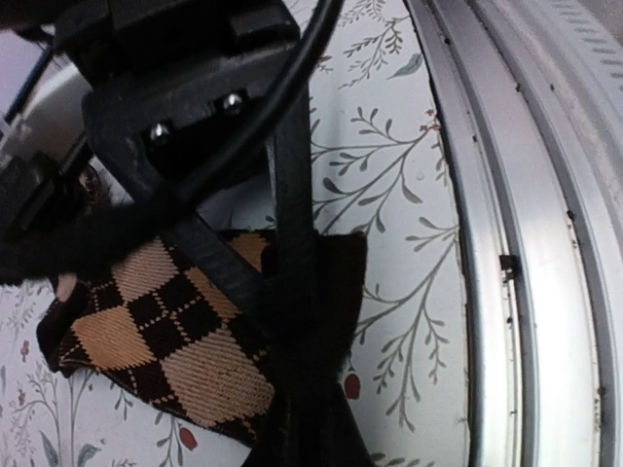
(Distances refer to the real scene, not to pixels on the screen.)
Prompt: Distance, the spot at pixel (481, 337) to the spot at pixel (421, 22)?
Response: 18.7 cm

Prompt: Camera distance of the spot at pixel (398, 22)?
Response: 18.4 cm

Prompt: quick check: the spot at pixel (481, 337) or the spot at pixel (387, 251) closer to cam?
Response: the spot at pixel (481, 337)

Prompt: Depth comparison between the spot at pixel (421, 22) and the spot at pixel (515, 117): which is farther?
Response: the spot at pixel (421, 22)

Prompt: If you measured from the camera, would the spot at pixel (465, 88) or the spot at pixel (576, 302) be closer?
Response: the spot at pixel (576, 302)

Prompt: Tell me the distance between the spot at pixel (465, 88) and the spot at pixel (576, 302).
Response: 10.9 cm

